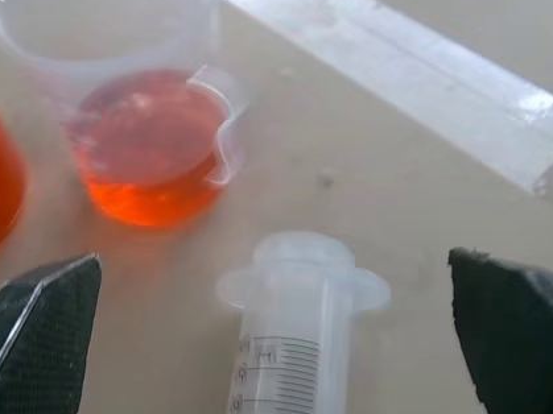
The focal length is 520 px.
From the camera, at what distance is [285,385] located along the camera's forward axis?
0.141 m

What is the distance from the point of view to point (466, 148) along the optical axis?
0.216 m

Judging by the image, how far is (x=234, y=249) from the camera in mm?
181

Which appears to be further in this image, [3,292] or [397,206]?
[397,206]

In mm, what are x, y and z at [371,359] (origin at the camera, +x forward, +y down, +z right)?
(157, 46, 28)

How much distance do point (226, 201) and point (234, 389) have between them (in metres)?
0.073

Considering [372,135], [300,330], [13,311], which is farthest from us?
[372,135]

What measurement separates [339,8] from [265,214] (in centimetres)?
12.7

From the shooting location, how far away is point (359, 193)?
0.198 m

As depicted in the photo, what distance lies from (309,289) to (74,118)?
89 mm

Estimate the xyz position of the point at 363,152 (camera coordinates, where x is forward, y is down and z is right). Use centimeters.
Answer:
(21.1, -2.1, 3.4)

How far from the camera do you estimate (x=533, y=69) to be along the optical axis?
24.1cm

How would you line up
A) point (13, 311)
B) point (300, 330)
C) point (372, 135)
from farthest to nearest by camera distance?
point (372, 135) → point (300, 330) → point (13, 311)

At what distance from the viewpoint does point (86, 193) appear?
196 mm

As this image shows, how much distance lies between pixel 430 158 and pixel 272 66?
0.268ft

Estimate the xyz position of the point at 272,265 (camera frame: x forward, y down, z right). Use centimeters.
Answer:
(17.1, 1.9, -0.2)

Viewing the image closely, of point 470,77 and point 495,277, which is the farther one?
point 470,77

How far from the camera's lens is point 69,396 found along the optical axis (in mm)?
77

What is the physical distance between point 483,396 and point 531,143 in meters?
0.157

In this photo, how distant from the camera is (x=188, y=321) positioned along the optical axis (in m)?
0.165

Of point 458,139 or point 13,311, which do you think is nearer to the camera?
point 13,311

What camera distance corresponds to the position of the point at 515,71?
0.240m

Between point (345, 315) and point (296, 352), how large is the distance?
0.85 inches
